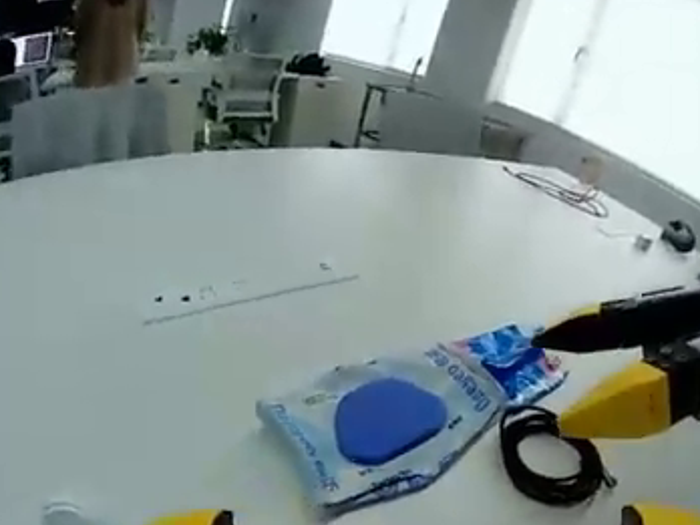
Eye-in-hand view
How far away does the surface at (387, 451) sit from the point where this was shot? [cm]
32.2 centimetres

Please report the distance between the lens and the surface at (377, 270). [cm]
61.1 centimetres

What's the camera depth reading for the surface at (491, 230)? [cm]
86.1 centimetres

